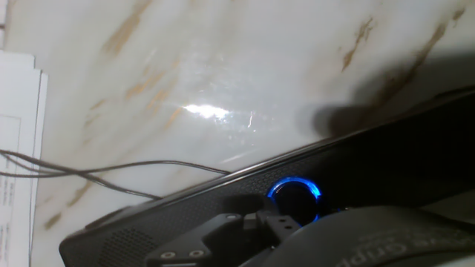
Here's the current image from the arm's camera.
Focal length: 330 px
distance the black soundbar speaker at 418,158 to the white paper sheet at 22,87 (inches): 12.0
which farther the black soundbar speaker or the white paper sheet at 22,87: white paper sheet
